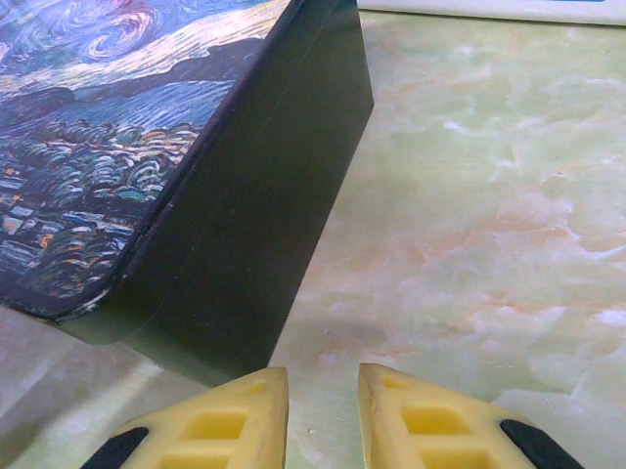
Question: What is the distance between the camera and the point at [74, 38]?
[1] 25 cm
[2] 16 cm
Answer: 2

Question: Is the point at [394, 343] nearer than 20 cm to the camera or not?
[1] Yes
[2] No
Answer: 1

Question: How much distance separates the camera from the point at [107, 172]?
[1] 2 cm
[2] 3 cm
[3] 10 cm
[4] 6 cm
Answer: 3

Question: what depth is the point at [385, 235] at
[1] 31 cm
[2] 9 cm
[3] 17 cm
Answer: 3

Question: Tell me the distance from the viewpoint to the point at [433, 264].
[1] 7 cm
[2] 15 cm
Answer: 2

